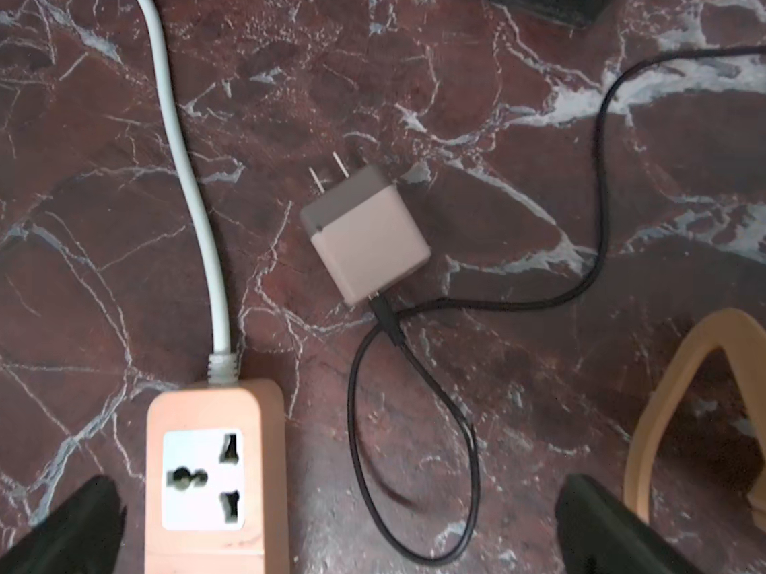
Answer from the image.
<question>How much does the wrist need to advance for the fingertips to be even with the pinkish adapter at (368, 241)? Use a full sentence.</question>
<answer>The axial distance from the jaws to the pinkish adapter at (368, 241) is 106 mm.</answer>
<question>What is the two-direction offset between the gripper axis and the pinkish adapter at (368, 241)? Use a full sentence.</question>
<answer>The alignment correction needed for the pinkish adapter at (368, 241) in the gripper frame is 11 mm right and 3 mm up.</answer>
